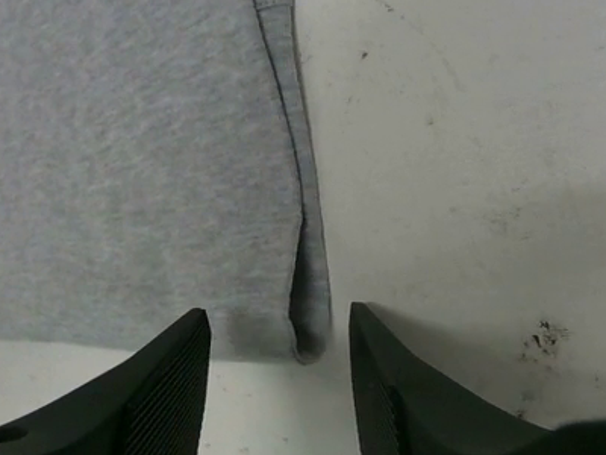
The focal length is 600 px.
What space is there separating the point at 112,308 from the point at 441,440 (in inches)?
7.03

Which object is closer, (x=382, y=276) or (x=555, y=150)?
(x=555, y=150)

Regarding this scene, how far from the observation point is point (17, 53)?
0.811ft

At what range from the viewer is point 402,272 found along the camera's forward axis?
14.0 cm

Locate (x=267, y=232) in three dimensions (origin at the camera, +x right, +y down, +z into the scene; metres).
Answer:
(-0.010, 0.002, 0.167)

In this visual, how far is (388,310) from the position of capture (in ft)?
0.47

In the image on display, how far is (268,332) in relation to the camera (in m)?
0.17

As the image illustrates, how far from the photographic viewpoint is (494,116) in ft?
0.40

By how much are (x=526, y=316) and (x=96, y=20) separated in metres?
0.17

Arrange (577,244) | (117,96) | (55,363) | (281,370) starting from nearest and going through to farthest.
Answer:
(577,244)
(281,370)
(117,96)
(55,363)

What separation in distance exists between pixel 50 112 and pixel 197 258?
3.92 inches

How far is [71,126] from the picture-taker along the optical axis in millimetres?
226

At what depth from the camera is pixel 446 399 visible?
8.6 cm

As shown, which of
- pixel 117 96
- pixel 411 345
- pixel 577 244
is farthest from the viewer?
pixel 117 96

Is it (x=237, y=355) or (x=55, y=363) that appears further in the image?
(x=55, y=363)

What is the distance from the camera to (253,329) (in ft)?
0.57

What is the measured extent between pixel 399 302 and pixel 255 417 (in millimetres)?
66

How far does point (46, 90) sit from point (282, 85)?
12.6cm

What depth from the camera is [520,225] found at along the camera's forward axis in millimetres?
121

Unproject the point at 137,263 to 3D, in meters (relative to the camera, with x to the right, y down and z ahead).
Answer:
(-0.058, 0.013, 0.209)

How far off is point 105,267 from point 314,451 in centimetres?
10.7

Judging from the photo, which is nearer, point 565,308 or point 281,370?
point 565,308

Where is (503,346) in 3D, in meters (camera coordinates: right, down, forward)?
(0.043, 0.025, 0.126)
